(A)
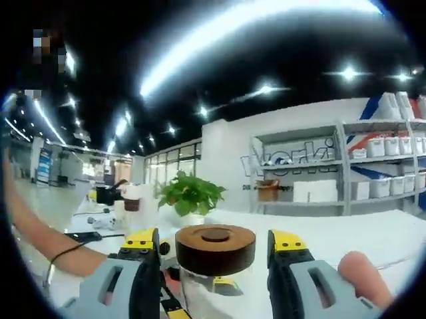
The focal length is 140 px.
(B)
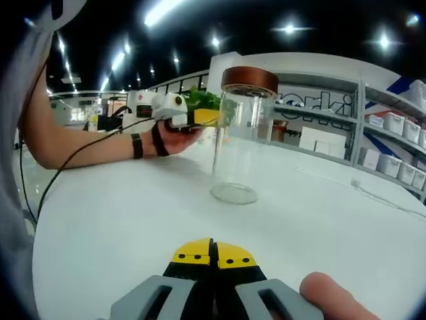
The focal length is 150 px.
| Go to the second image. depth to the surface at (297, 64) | 208.4 cm |
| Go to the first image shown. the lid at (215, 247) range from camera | 8.7 cm |
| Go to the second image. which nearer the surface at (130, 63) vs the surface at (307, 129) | The surface at (307, 129) |
